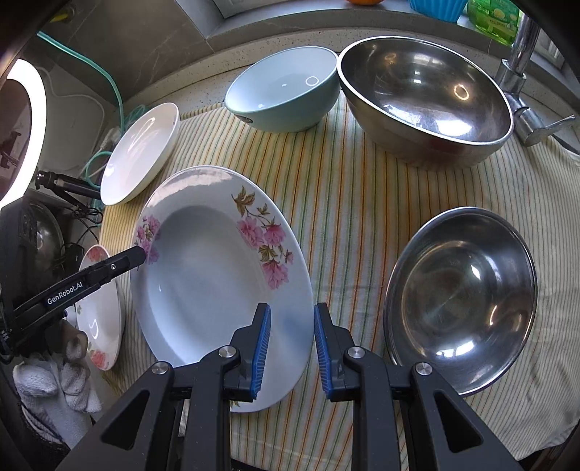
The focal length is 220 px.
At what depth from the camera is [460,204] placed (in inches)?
5.65

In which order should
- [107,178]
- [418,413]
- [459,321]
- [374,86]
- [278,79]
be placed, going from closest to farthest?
[418,413] → [459,321] → [374,86] → [278,79] → [107,178]

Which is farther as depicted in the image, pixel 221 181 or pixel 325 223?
pixel 325 223

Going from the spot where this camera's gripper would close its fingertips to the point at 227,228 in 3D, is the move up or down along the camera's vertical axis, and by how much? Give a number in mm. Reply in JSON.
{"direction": "up", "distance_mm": 53}

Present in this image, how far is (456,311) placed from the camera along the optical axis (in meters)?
0.121

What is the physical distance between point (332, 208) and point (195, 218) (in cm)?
10.7

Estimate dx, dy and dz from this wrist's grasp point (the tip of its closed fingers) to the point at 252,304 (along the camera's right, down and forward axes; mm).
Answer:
(-29, 0, 24)

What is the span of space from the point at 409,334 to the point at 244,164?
0.203 meters

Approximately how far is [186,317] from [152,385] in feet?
0.440

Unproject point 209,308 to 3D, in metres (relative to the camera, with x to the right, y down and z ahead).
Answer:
(-0.067, 0.047, 0.171)

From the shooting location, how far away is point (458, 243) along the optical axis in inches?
4.36

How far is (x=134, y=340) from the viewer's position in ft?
0.712

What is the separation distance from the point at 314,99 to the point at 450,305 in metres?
0.177

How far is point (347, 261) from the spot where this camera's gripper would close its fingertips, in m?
0.061

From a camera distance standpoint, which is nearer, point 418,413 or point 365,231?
point 418,413

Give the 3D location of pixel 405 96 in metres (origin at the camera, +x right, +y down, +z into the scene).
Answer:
(0.101, -0.137, 0.143)

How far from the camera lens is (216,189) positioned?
14.1 centimetres

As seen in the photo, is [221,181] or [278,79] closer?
[221,181]

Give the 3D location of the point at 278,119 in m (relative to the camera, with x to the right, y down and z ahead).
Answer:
(-0.010, -0.103, 0.152)

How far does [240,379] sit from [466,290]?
15.0 centimetres

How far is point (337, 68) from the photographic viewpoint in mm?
120

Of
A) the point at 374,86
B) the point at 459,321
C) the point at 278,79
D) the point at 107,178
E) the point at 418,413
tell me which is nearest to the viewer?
the point at 418,413

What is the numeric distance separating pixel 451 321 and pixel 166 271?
0.780 ft

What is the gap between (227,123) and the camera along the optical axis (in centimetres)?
22.9

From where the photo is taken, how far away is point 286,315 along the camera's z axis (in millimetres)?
125

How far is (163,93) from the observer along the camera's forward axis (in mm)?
350

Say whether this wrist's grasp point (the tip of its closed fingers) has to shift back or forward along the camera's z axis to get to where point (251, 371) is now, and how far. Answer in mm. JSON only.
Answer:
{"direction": "back", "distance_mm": 58}
